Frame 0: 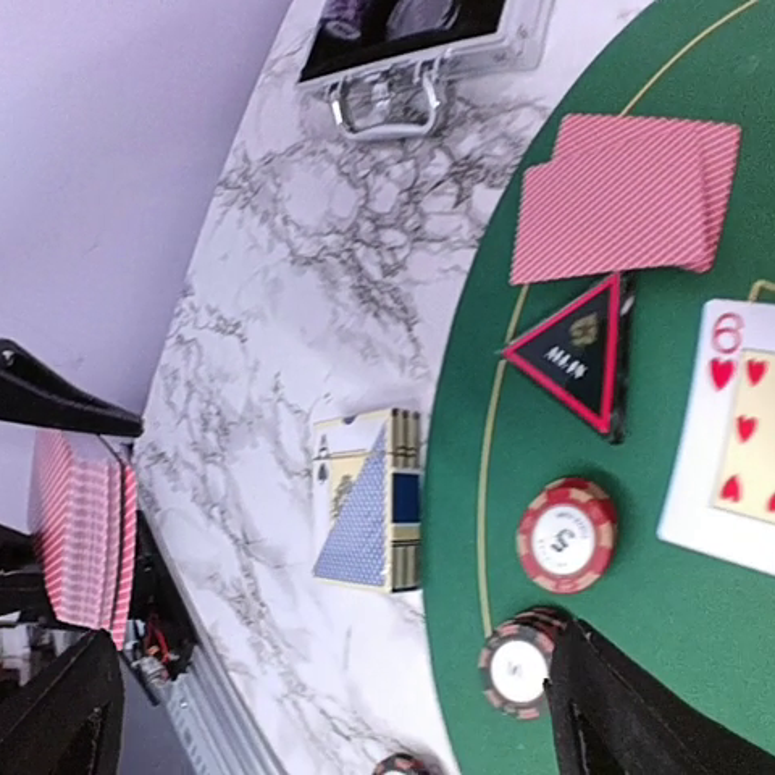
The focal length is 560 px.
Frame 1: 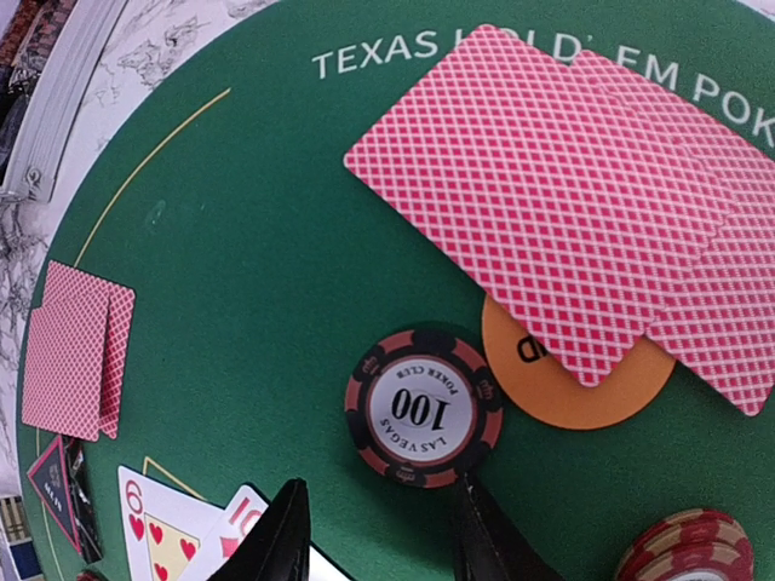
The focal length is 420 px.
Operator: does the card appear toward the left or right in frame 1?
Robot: right
